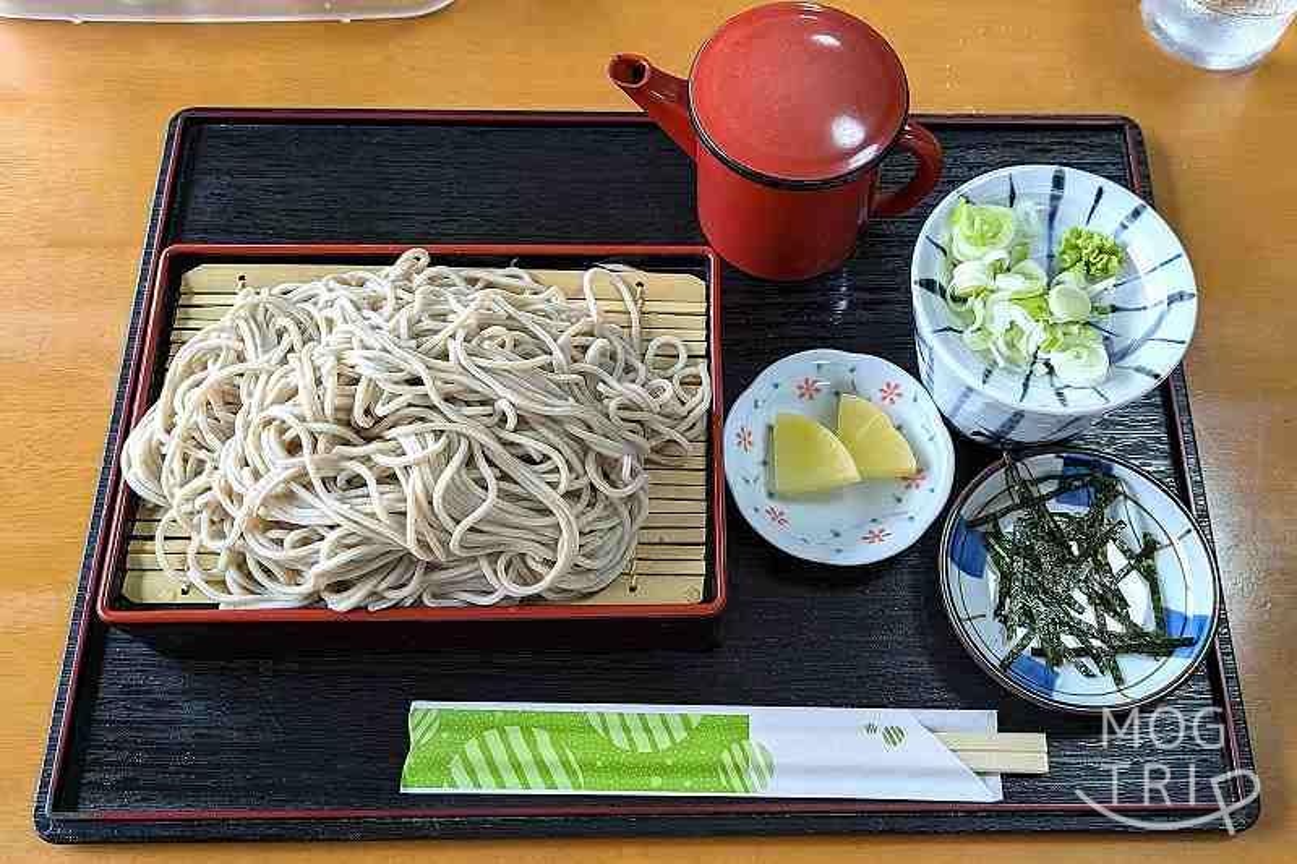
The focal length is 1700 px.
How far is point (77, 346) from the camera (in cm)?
62.6
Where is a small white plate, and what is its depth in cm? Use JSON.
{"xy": [1172, 584], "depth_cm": 57.1}
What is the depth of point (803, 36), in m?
0.572
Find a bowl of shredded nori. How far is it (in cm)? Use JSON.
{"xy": [1078, 581], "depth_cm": 57.4}
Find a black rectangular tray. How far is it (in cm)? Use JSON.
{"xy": [774, 616], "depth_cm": 57.7}
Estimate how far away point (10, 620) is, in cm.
58.4
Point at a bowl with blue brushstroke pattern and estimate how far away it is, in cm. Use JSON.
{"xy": [1125, 328], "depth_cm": 57.8}
